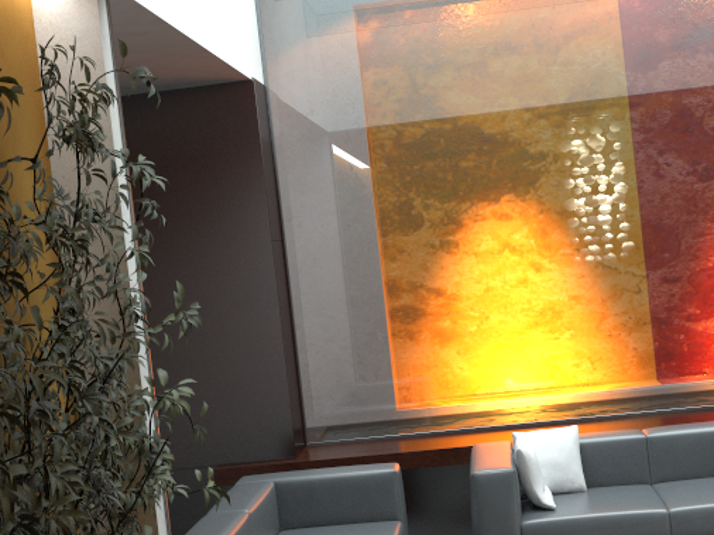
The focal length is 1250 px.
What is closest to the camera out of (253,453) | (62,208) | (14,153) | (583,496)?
(14,153)

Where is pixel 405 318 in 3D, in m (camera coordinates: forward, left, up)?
(8.26, -0.32, -0.34)

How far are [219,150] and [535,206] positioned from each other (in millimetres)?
2074

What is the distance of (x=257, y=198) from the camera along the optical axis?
25.8 feet

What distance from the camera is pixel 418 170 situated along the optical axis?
822 centimetres

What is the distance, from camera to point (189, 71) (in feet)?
23.8

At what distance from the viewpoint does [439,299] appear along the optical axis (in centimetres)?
823

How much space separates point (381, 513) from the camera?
6.82 metres

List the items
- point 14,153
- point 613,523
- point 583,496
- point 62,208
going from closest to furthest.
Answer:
point 14,153 < point 62,208 < point 613,523 < point 583,496

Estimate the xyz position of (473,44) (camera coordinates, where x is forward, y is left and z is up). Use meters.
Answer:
(8.17, -0.76, 1.45)

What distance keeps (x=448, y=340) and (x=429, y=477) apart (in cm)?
95

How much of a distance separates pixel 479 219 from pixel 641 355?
4.49 ft

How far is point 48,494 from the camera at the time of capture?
3.18 metres

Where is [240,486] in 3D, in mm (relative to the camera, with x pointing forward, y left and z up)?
(6759, 631, -1186)

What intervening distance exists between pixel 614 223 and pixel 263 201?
2.27 meters

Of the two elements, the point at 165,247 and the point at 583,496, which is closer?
the point at 583,496

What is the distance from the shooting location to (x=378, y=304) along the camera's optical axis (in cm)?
828

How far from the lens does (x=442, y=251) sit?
8.22 metres

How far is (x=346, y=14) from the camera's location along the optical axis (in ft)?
27.1

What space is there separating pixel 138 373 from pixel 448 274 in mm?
3826

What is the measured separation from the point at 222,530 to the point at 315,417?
2672mm

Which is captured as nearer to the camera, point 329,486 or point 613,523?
point 613,523

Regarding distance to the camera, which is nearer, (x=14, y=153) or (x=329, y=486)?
(x=14, y=153)
